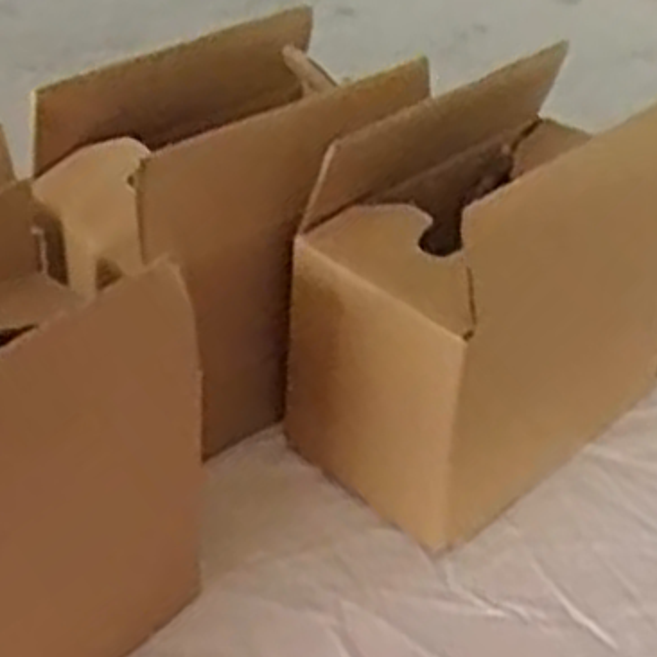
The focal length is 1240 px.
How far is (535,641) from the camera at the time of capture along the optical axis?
0.51 m

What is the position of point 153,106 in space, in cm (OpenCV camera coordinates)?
(-8.2, -10.4, 57.3)

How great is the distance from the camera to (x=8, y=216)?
460mm

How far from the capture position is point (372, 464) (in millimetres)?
553

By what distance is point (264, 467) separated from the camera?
1.907ft

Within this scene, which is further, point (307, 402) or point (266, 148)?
point (307, 402)

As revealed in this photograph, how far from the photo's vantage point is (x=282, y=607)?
515mm

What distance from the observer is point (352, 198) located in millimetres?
543

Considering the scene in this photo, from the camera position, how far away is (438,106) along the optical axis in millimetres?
536

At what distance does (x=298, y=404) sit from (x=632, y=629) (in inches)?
6.43

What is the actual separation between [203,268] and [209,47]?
121mm

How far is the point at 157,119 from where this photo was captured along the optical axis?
57.7 centimetres

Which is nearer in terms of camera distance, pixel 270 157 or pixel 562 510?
pixel 270 157

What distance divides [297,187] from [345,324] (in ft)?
0.20

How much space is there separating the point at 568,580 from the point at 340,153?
0.654 ft

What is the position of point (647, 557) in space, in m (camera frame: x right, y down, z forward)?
(0.132, 0.095, 0.552)

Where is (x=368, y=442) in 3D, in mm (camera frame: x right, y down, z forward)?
(17, 49, 548)

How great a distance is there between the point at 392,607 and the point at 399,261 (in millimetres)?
141

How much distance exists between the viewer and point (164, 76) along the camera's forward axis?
1.859 feet

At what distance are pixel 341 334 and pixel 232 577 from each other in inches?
4.34

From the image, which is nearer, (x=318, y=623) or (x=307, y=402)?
(x=318, y=623)
